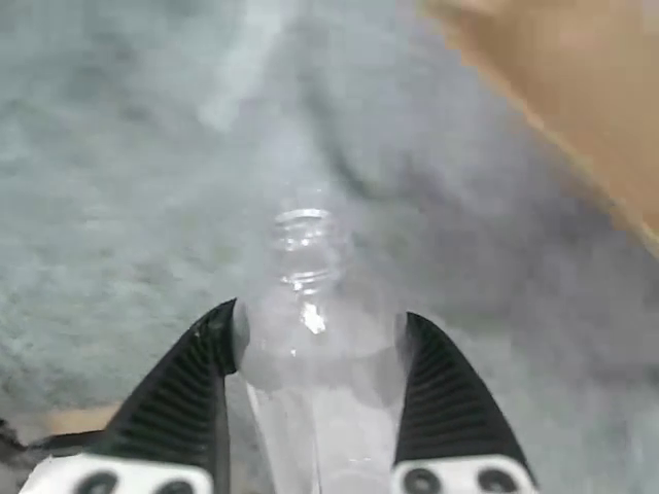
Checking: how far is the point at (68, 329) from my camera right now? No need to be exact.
0.16 m.
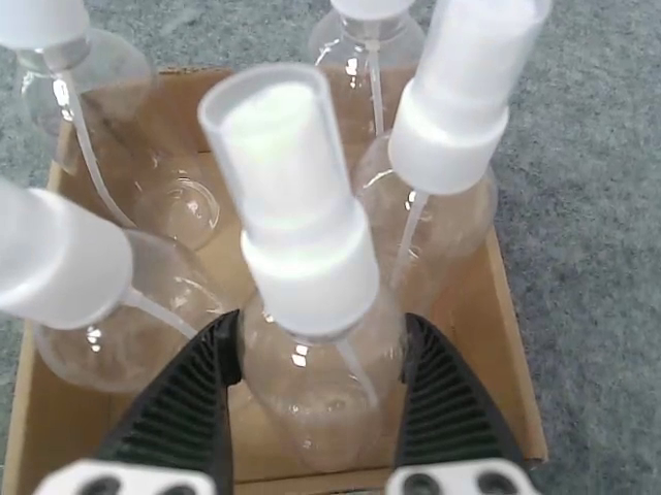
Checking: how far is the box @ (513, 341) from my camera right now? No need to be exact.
0.16 m.
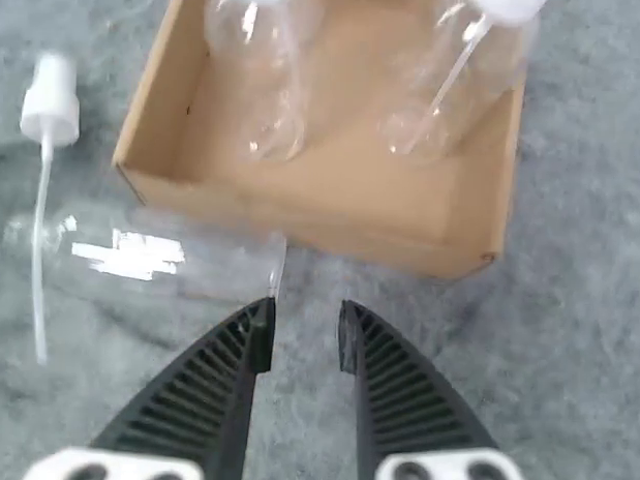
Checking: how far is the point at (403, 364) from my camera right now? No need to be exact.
0.10 m.
